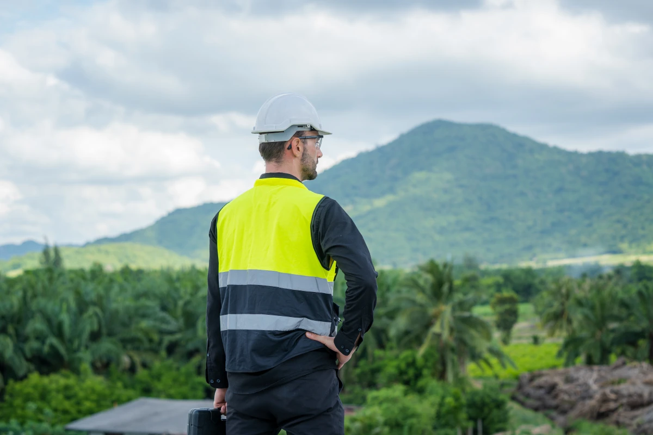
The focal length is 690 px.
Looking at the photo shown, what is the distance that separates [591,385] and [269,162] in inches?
2198

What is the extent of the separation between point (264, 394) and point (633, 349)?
58.4 m

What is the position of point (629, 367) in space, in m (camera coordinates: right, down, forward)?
(23.30, 11.58, 52.75)

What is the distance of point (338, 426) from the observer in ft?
10.4

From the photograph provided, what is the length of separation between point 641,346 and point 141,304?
129 feet

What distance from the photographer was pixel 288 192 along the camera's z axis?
130 inches

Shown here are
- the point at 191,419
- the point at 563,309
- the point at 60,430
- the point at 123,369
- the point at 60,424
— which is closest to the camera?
the point at 191,419

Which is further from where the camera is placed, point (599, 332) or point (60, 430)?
point (599, 332)

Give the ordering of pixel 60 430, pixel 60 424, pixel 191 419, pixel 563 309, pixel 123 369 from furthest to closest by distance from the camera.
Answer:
pixel 563 309, pixel 123 369, pixel 60 424, pixel 60 430, pixel 191 419

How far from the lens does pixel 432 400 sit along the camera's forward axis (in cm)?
4128

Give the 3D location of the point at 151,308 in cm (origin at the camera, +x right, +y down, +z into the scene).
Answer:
(-1329, 692, 5206)

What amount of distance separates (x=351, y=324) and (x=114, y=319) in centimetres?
4745

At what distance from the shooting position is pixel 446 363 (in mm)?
49094

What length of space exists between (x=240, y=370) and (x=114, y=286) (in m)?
57.9

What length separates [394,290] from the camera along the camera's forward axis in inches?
2293

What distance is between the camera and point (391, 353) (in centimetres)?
5122

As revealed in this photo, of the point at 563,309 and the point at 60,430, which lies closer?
the point at 60,430

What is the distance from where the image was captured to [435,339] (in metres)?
48.3

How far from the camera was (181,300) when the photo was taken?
54.9 meters

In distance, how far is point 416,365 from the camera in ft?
160

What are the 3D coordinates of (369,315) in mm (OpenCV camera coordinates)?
(200, 453, 3164)

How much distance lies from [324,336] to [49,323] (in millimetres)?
44660

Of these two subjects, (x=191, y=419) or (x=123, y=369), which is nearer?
(x=191, y=419)
